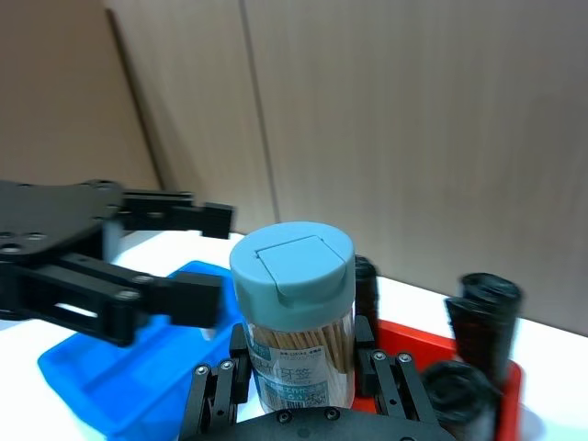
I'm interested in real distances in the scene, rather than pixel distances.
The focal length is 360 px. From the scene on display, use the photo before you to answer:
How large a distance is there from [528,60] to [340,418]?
1.292 feet

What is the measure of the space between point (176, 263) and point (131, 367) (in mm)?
261

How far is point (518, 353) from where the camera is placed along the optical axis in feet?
1.383

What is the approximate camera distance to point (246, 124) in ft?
2.081

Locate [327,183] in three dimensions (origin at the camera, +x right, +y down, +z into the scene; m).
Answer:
(0.055, -0.060, 0.574)

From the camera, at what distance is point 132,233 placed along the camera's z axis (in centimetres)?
85.4

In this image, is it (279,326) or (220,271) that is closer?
(279,326)

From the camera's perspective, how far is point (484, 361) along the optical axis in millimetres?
289

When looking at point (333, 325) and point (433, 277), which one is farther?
point (433, 277)

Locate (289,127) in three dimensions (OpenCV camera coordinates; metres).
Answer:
(-0.004, -0.149, 0.577)

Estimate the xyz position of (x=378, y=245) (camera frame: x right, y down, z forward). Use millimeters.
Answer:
(134, 39, 566)

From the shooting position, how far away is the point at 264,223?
712 millimetres

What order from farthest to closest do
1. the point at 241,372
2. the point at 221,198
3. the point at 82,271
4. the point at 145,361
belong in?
the point at 221,198
the point at 145,361
the point at 241,372
the point at 82,271

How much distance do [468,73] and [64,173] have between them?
73.7 centimetres

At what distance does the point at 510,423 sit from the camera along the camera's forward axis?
280 mm

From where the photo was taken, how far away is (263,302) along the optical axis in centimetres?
11.7

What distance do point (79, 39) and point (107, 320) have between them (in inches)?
31.14

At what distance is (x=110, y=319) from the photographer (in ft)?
0.360

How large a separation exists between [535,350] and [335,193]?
32.9cm

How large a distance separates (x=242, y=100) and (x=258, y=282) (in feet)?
1.821

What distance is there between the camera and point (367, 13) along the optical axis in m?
0.432

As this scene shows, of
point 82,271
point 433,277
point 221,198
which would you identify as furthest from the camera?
point 221,198

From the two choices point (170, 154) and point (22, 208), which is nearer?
point (22, 208)
